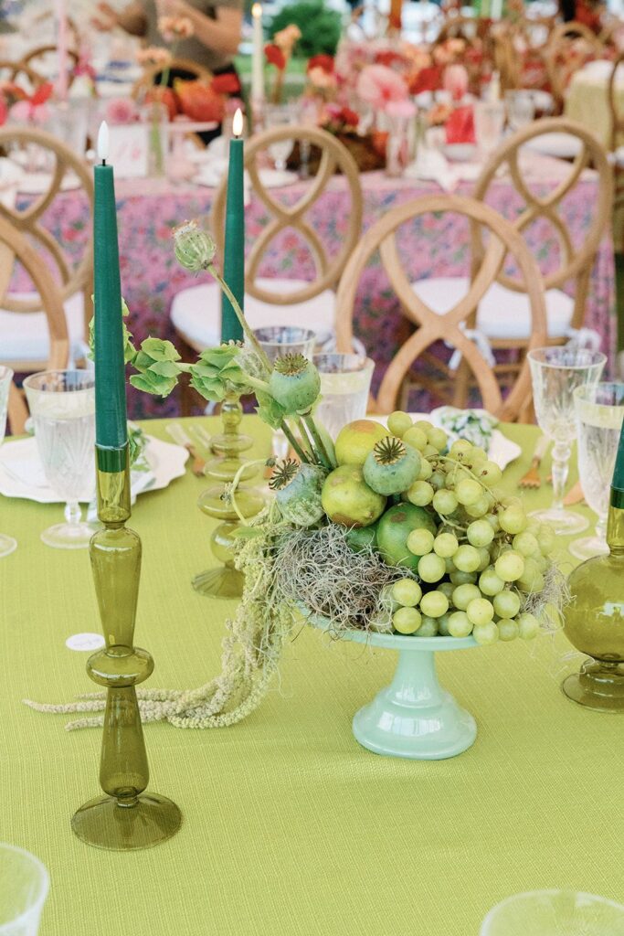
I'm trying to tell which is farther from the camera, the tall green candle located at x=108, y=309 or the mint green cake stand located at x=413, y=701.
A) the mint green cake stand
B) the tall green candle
A) the mint green cake stand
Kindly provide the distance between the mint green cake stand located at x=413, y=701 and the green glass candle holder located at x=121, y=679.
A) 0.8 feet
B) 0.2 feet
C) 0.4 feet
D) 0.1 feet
A) 0.8 feet
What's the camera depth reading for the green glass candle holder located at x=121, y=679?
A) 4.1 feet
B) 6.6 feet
A) 4.1 feet
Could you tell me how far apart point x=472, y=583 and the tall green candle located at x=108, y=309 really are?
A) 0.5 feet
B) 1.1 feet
B) 1.1 feet
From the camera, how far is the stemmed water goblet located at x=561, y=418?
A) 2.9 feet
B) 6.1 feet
B) 6.1 feet
